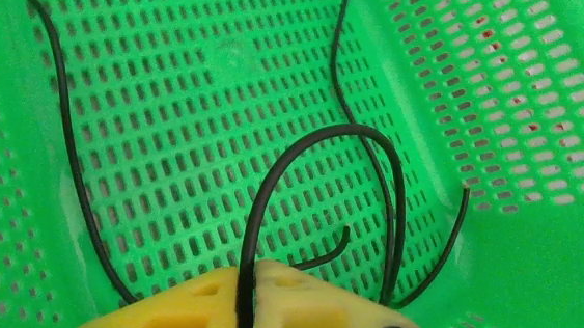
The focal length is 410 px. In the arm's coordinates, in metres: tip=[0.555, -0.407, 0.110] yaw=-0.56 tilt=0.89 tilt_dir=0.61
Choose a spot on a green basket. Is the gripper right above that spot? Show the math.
Green basket: at (195, 47)
Where the gripper would land: (169, 281)
Offset right in the picture ~ 0.006 m
Offset up in the picture ~ 0.105 m
Picture right, in the arm's axes = (cos(yaw), sin(yaw)) = (cos(-0.56), sin(-0.56)) = (0.847, -0.531)
Picture up, in the arm's axes = (-sin(yaw), cos(yaw)) = (0.531, 0.847)
Move = offset right * picture right + offset up * picture up = 0.006 * (0.847, -0.531) + 0.105 * (0.531, 0.847) = (0.061, 0.086) m
Target = tip + move = (0.555, -0.407) + (0.061, 0.086) = (0.616, -0.321) m
Distance to move = sqrt(0.061**2 + 0.086**2) = 0.105 m
Lined up (within 0.02 m)? 0.105 >= 0.02, so no
